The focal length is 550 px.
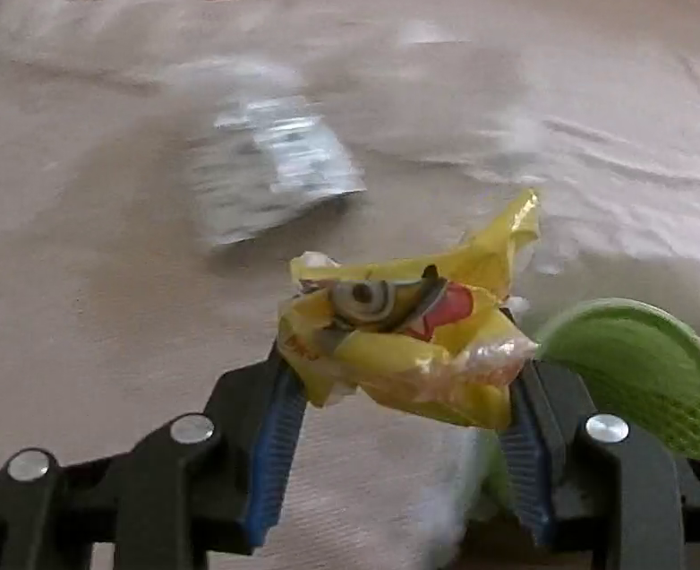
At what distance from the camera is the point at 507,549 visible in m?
0.899

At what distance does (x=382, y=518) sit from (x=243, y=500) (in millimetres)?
150

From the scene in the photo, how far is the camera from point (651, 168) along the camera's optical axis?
680 mm

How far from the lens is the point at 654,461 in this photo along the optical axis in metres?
0.069

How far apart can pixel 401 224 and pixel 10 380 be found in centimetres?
21.0

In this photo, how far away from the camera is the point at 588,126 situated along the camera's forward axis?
713mm

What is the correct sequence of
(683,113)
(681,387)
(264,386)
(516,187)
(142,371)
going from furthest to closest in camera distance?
(683,113)
(681,387)
(516,187)
(142,371)
(264,386)

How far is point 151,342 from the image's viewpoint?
0.242 meters

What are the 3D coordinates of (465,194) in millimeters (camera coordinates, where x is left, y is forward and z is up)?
(-59, 275, 45)

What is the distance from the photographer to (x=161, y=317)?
247mm

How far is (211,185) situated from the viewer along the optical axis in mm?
247

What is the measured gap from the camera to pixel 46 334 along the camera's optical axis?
24.2 cm

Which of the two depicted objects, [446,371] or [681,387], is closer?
[446,371]

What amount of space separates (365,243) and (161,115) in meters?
0.148

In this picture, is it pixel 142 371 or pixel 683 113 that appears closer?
pixel 142 371

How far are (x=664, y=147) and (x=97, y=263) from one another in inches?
29.92

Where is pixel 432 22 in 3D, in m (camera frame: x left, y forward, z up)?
(-0.130, 0.810, 0.419)
